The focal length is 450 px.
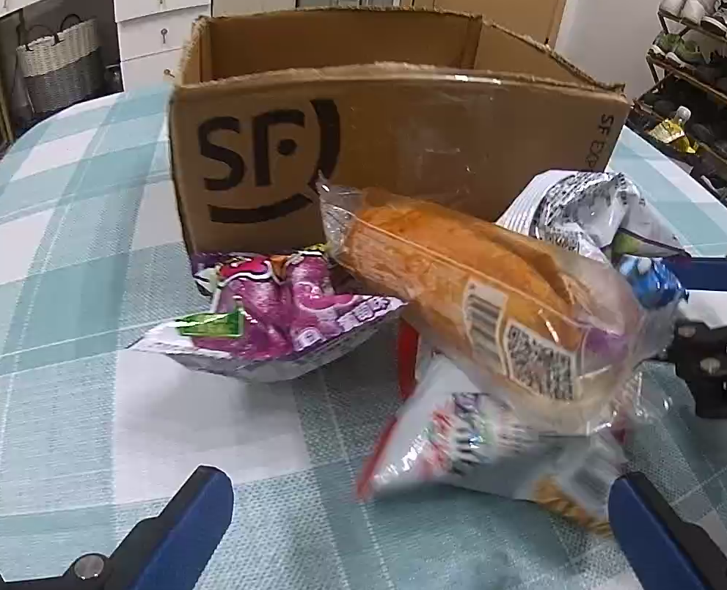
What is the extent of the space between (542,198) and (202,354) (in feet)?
0.507

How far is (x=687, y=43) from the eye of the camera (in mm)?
1832

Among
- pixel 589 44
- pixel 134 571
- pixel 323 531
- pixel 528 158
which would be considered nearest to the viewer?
pixel 134 571

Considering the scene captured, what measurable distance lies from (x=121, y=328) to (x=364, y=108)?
179 millimetres

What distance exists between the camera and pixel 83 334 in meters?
0.234

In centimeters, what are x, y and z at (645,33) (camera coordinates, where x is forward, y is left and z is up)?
(220.4, -176.7, 182.3)

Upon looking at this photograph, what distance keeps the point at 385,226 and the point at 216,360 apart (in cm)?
8.7

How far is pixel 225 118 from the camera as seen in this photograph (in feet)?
0.606

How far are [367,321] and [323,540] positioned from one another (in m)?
0.091

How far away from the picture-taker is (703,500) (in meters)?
0.165

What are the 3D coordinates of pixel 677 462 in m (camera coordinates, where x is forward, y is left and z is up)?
(0.183, -0.162, -0.085)

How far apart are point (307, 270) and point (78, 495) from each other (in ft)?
0.499

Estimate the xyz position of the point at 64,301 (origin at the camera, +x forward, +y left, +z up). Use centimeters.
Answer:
(25.3, 19.9, 0.2)

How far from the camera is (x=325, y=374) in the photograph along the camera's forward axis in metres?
0.222

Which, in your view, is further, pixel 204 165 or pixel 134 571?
pixel 204 165

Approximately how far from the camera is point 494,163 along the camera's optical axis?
22.9 centimetres

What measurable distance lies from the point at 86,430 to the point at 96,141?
0.376 m

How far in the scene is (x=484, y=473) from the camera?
0.154m

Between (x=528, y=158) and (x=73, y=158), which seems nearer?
(x=528, y=158)

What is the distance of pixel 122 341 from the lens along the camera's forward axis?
23.2 cm

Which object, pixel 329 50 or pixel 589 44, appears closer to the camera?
pixel 329 50

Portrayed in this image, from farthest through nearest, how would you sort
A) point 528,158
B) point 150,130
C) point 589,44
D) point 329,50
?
point 589,44, point 150,130, point 329,50, point 528,158

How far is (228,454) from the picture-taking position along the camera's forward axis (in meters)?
0.189
